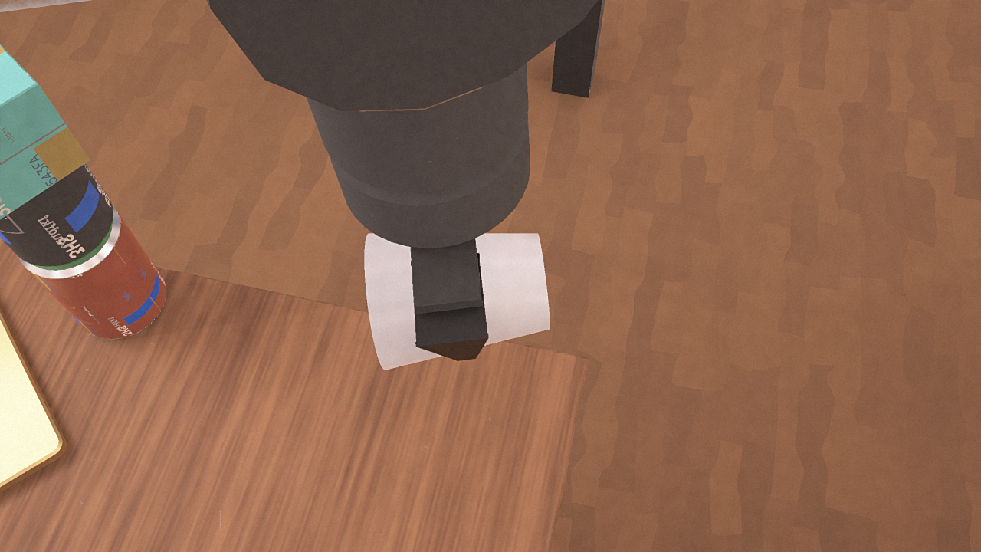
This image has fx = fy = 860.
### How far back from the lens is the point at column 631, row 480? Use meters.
It's about 1.30 m away.

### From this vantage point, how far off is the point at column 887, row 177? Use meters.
Roughly 1.57 m from the viewpoint.

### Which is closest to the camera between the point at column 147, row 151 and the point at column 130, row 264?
The point at column 130, row 264 is nearer the lens.

